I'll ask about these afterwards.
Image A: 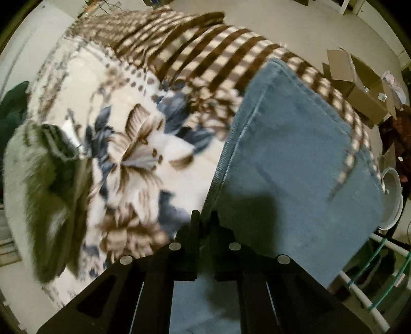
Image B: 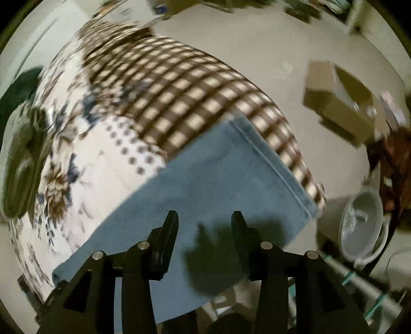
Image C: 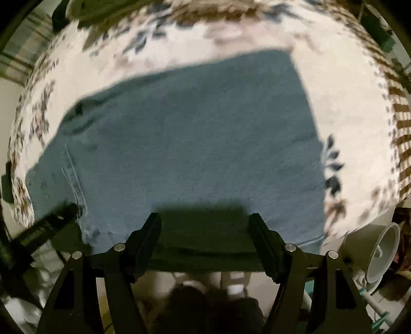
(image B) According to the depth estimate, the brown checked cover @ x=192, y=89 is 9.3 inches from the camera.
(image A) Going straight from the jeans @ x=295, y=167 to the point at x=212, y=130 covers 3.8 inches.
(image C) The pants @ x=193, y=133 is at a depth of 5.7 inches.
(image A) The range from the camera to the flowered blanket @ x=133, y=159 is 7.7 inches.
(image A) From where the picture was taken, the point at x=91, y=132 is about 8.5 inches away.
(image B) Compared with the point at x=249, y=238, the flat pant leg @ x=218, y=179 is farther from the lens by 4.9 inches.
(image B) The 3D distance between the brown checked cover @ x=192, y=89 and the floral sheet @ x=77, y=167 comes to 12.0 inches.
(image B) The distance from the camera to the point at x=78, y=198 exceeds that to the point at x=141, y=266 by 8.5 inches.
